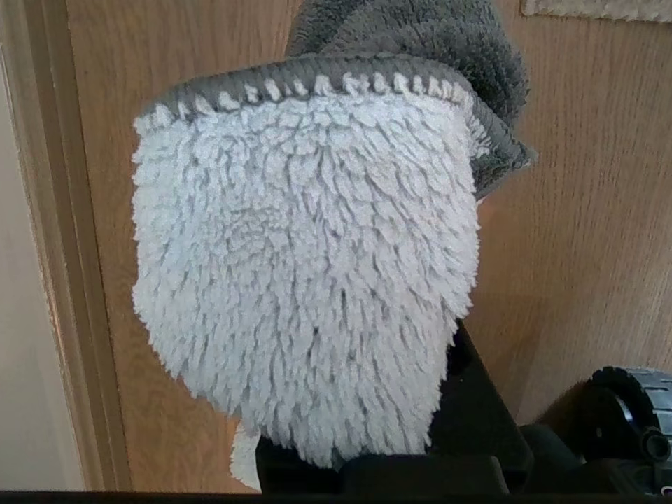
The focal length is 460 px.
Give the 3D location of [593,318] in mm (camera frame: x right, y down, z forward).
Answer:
(291, 76, 520)

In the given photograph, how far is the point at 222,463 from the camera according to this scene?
0.60 meters

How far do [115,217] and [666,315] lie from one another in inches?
24.15

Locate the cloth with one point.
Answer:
[309, 266]

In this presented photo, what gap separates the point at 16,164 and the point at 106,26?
0.474 feet

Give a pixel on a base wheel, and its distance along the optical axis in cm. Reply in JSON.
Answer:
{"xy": [658, 411], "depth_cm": 43.5}

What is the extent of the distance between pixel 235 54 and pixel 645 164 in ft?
1.34

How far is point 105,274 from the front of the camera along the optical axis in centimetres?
49.8

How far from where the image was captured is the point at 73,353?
1.521ft

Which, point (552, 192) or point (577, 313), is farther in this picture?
point (577, 313)

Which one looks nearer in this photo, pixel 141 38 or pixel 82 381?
pixel 141 38

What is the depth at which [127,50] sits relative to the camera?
412mm

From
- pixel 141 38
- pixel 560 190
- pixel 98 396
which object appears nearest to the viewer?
pixel 141 38

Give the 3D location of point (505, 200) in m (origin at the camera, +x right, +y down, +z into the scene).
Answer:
(0.172, -0.052, 0.469)

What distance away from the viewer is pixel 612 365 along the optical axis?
1.778 feet

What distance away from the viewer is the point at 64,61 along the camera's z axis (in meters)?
0.40

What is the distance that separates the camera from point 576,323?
0.52m

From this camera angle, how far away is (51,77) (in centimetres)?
38.7

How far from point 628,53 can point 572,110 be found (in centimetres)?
6.4
